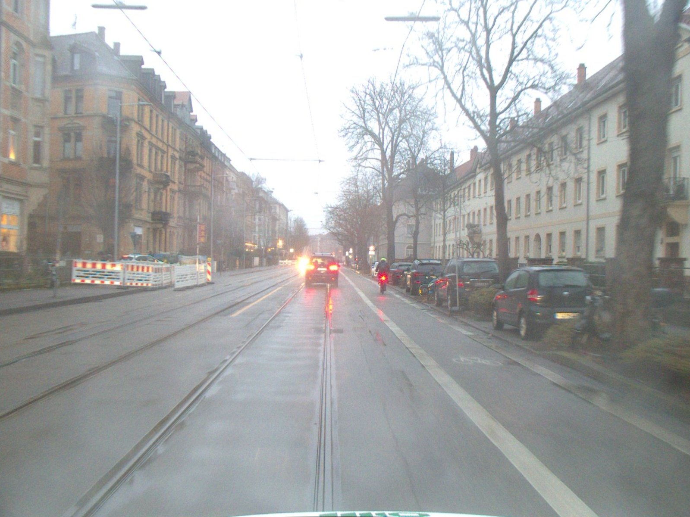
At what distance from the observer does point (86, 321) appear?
2979 centimetres

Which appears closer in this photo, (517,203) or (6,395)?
(6,395)

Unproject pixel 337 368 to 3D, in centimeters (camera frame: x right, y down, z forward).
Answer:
(-11, 152, 1011)

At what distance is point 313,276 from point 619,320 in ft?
90.5

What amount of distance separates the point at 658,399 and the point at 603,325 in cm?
484

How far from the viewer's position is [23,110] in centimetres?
3785

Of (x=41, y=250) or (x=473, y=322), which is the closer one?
(x=473, y=322)

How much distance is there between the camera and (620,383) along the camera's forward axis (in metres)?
9.30

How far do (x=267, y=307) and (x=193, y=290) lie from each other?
10.8 meters

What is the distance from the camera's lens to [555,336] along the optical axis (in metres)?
13.1

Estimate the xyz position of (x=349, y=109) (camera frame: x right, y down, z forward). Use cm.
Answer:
(31, -1057, 5172)

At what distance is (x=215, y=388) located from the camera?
819 centimetres

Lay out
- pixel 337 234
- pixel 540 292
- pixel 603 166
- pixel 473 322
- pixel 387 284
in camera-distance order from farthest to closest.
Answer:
pixel 337 234 > pixel 603 166 > pixel 387 284 > pixel 473 322 > pixel 540 292

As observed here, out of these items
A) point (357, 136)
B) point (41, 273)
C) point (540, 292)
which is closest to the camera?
point (540, 292)

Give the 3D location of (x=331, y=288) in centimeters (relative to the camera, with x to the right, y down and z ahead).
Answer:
(-72, 156, 3817)

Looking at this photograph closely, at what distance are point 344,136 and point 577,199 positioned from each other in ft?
57.3

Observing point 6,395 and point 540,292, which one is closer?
point 6,395

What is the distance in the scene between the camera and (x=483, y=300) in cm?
2022

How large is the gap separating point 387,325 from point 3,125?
2731 centimetres

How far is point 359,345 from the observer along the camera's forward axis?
1250 cm

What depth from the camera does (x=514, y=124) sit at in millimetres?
19329

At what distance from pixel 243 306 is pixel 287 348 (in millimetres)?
10278

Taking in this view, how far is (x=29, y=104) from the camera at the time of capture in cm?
3844
